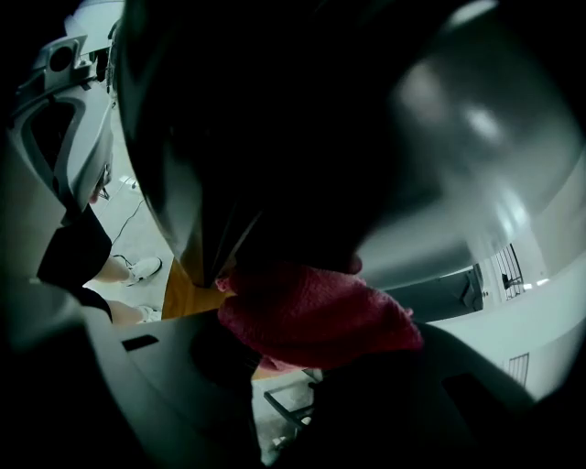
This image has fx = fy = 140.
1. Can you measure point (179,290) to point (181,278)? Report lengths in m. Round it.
0.03 metres or so.
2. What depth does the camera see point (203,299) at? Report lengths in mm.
Point (203,299) sits about 298 millimetres away.
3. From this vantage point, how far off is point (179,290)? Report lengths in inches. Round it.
11 inches, roughly.
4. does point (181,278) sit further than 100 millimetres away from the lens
yes
